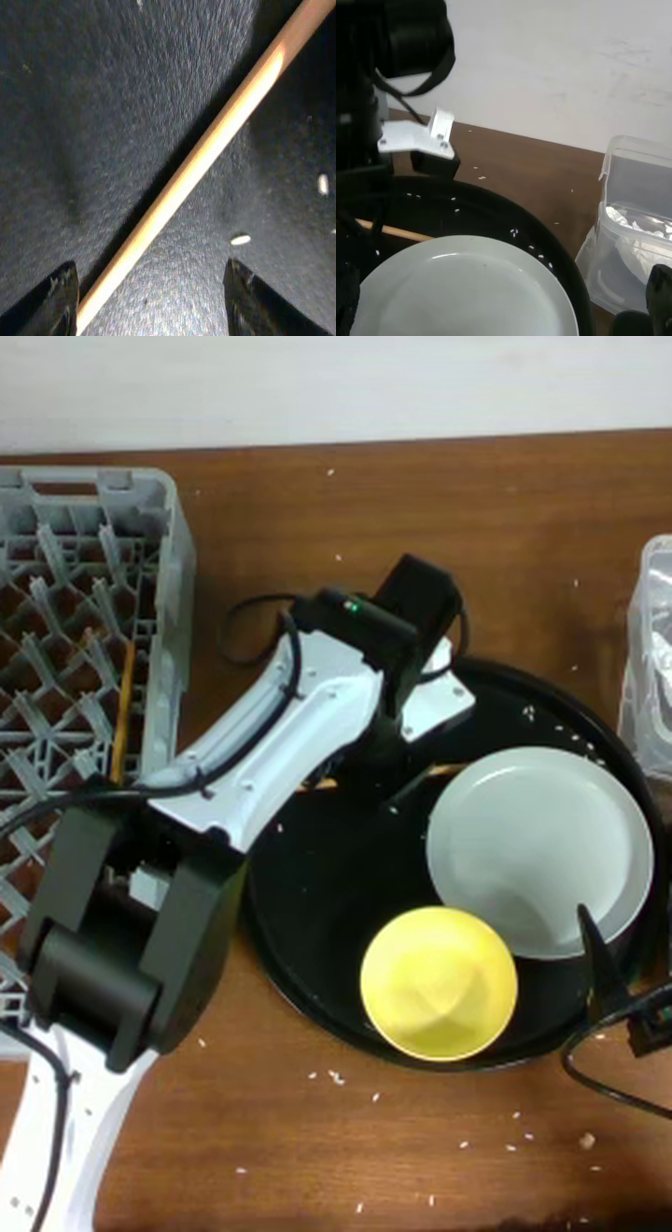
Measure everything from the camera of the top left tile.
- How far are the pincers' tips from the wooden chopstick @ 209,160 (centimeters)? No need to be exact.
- Around 4 centimeters to the wooden chopstick @ 209,160.
